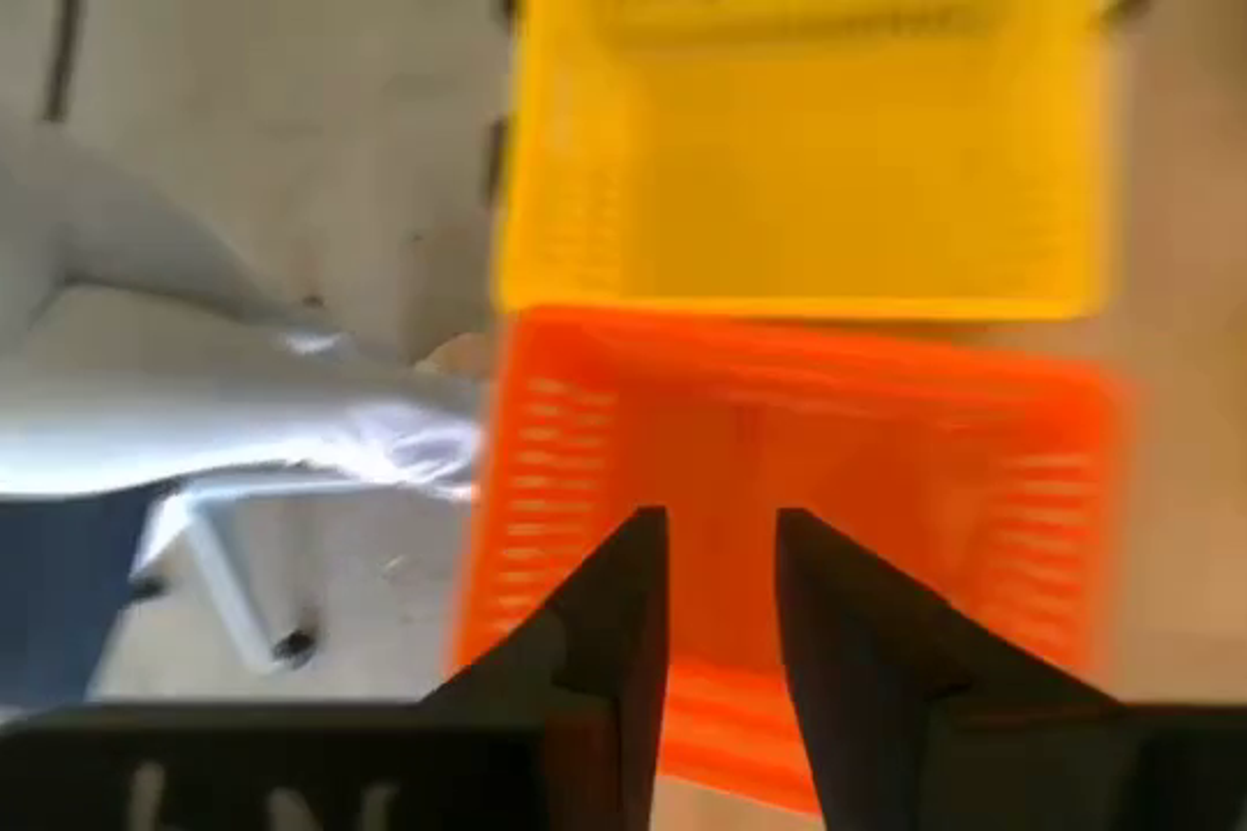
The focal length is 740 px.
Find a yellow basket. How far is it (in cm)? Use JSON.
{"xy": [797, 158], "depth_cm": 25.2}
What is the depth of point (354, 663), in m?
1.28
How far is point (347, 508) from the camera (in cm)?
131.8
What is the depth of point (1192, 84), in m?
0.35
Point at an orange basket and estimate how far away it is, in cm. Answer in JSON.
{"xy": [719, 418], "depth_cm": 24.7}
